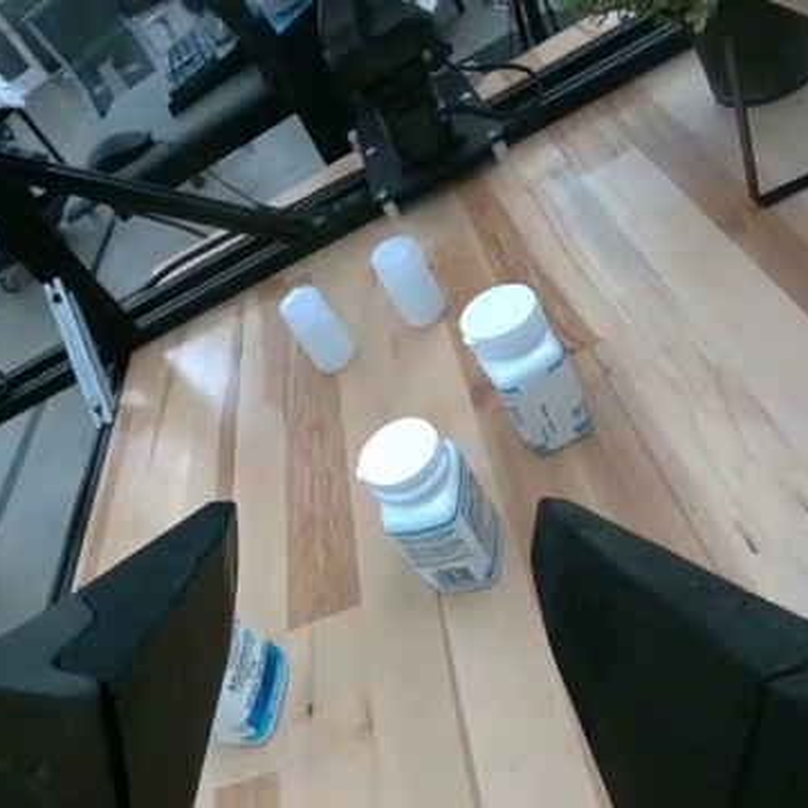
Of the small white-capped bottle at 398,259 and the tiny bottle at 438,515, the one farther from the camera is the small white-capped bottle.
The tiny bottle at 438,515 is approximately 2.0 inches in width.
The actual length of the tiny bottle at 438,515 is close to 3.7 inches.
